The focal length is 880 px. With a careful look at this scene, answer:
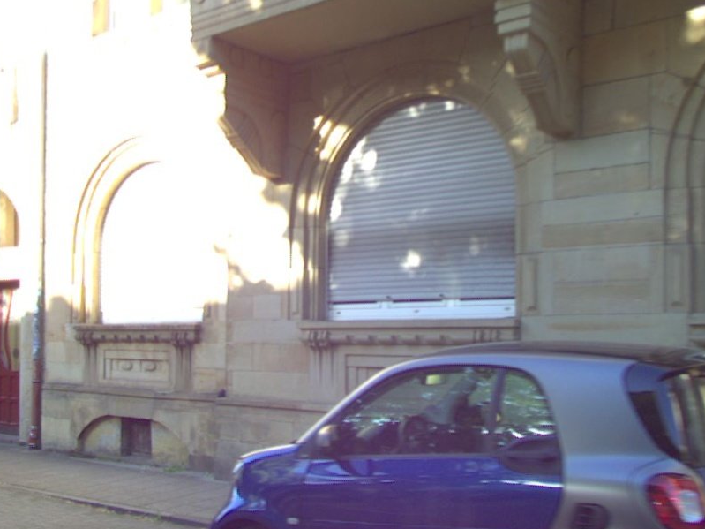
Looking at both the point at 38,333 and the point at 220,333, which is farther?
the point at 38,333

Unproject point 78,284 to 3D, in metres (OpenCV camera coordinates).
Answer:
(-3.63, 0.26, 11.36)

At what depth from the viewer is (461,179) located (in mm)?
8102

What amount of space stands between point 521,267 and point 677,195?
1371 millimetres

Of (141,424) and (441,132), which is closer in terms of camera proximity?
(441,132)

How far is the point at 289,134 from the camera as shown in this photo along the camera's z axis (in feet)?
29.4

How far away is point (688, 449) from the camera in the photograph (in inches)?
141

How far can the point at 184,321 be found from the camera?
10.5 metres

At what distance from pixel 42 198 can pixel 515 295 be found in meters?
7.06

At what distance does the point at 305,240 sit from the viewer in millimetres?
8837

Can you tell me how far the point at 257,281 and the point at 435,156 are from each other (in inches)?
87.2

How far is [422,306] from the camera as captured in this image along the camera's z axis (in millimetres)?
8224

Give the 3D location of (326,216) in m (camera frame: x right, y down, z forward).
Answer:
(-0.28, -0.46, 8.90)

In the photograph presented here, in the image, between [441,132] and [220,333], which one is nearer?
[441,132]

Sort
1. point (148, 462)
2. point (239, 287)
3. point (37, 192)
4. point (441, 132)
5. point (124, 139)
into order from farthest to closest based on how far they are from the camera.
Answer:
point (37, 192) → point (124, 139) → point (148, 462) → point (239, 287) → point (441, 132)

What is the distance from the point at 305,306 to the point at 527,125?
106 inches

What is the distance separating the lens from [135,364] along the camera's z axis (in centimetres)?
1063

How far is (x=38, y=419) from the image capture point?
11.5 metres

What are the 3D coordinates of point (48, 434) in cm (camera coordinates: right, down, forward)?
(-408, 221, 1137)

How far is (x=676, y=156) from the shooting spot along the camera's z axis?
686 cm

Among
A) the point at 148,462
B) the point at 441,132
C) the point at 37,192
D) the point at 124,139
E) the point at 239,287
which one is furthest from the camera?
the point at 37,192

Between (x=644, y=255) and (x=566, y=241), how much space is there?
1.96ft

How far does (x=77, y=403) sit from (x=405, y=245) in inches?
205
